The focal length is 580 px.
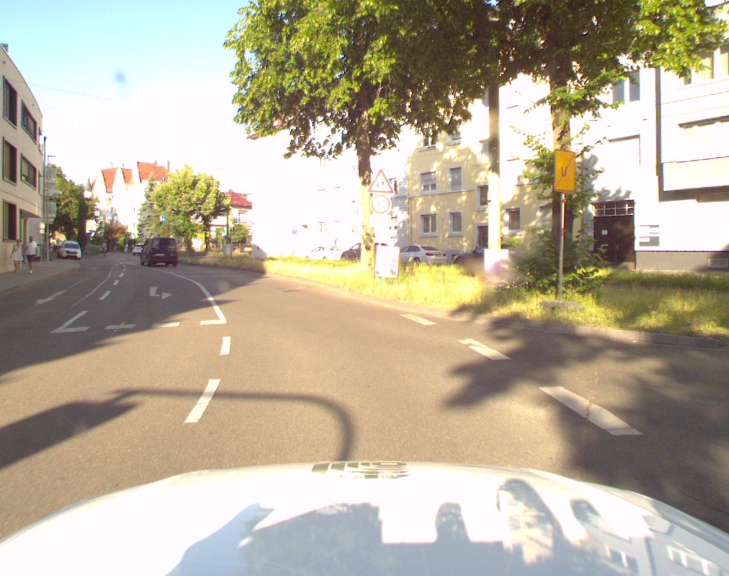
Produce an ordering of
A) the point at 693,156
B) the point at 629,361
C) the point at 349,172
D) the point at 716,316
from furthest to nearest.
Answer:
1. the point at 349,172
2. the point at 693,156
3. the point at 716,316
4. the point at 629,361

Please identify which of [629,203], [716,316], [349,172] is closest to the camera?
[716,316]

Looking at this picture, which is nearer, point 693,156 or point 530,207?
point 693,156

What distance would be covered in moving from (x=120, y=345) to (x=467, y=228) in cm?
3098

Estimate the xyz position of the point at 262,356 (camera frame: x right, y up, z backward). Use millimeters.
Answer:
(-1340, -873, -7717)

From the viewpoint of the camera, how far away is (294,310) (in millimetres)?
13077

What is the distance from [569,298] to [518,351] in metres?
4.05

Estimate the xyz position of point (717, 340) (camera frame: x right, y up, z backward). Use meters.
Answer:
(4.73, -0.68, -7.97)

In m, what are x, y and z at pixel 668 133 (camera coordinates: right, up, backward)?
(13.61, 6.88, -25.87)

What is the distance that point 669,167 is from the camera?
26.0 meters

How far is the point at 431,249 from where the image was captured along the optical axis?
3501 cm

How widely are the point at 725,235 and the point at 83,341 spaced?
1014 inches

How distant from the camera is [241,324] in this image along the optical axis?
1080cm

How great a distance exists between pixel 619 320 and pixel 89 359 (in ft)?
24.7

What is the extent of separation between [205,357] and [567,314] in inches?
230

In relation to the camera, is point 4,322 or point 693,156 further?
point 693,156

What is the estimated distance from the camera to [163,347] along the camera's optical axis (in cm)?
858

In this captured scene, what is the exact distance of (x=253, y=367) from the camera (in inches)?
276

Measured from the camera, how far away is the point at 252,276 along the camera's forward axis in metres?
25.5

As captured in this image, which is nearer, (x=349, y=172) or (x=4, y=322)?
(x=4, y=322)

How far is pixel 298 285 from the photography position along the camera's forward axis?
1935 centimetres

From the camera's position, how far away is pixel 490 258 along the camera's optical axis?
649 inches

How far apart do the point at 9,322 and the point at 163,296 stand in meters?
5.22
